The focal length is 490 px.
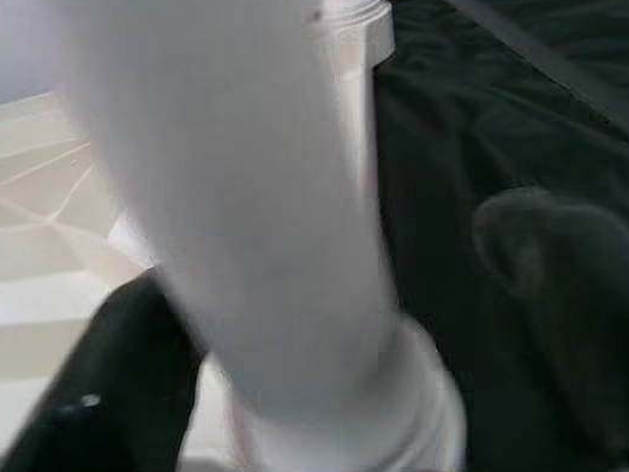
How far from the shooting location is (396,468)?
78mm

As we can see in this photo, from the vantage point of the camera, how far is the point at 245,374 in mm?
67

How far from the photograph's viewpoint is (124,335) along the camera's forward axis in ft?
0.227

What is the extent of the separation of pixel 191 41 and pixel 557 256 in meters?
0.065

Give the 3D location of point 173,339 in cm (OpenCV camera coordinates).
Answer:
(-2.2, 1.6, 7.6)

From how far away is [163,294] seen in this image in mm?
67

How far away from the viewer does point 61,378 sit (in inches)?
2.62

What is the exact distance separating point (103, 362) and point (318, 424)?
32 mm

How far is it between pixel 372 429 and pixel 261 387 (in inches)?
0.78

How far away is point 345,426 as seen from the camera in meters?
0.074

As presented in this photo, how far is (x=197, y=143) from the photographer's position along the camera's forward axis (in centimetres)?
5.0

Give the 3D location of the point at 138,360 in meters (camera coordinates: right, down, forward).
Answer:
(-0.025, 0.018, 0.070)

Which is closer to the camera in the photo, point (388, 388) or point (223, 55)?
point (223, 55)

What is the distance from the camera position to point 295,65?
49 millimetres

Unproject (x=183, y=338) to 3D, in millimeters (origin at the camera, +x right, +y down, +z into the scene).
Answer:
(-21, 16, 78)

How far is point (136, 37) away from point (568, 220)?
0.067m

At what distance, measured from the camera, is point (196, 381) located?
0.078 meters

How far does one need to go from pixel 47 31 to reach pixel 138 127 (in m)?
0.012

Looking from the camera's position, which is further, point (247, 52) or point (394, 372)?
point (394, 372)

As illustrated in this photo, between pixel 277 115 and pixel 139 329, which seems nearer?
pixel 277 115
